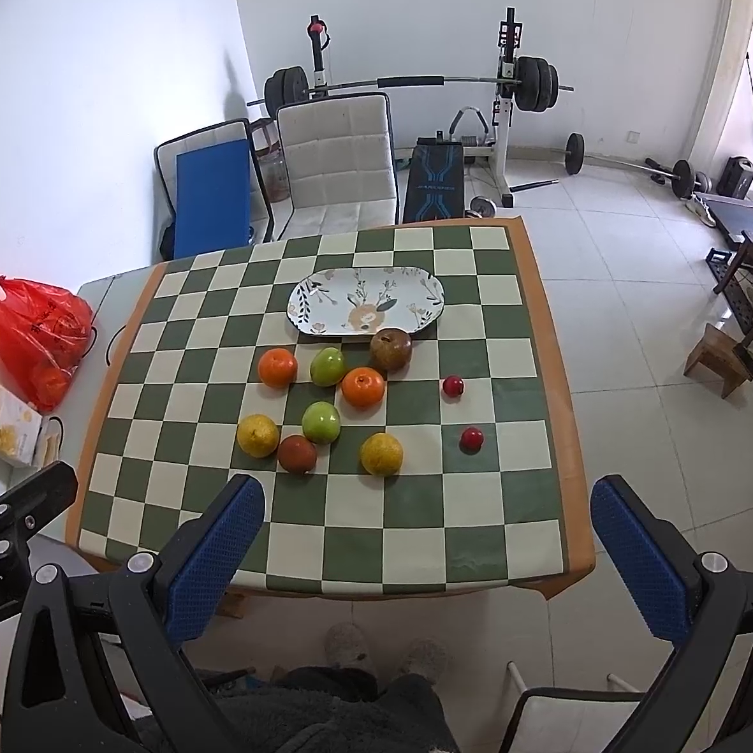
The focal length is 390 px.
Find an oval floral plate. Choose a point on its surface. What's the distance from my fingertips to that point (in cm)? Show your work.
Where the fingertips would meet: pixel (429, 472), depth: about 12.9 cm
Oval floral plate: pixel (335, 301), depth: about 70.2 cm
Ahead = object depth - fingertip depth = 70.2 - 12.9 = 57.3 cm
Right of the fingertips: about -16.6 cm
Down from the fingertips: about -15.1 cm
Distance = sqrt(ahead^2 + right^2 + down^2) = sqrt(57.3^2 + (-16.6)^2 + (-15.1)^2) = 61.5 cm
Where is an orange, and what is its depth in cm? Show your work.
Location: (364, 384)
Edges: (342, 394), (383, 380)
Span in pixels = sqrt((383 - 342)^2 + (394 - 380)^2) = 43 px
Physical span: about 6.3 cm
Distance from the camera = focal length * physical span / span in pixels = 390 * 6.3 / 43 = 57.1 cm
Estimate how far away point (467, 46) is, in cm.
172.9
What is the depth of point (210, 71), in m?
1.34
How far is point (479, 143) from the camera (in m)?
2.22
